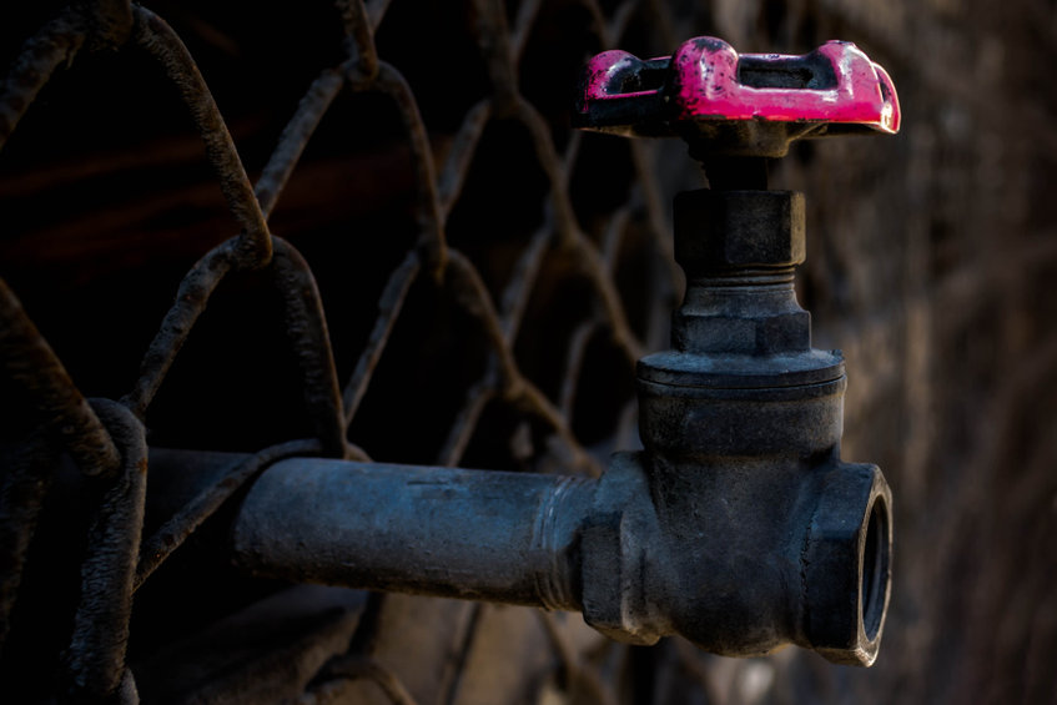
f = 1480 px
[INFO] the pipe opening real-world length: 1 inch
[INFO] the red valve handle real-world length: 2 inches
[INFO] distance the metal pipe at x=417, y=530 to the water valve at x=706, y=418: 2 inches
[INFO] the metal pipe span across: 1 inch
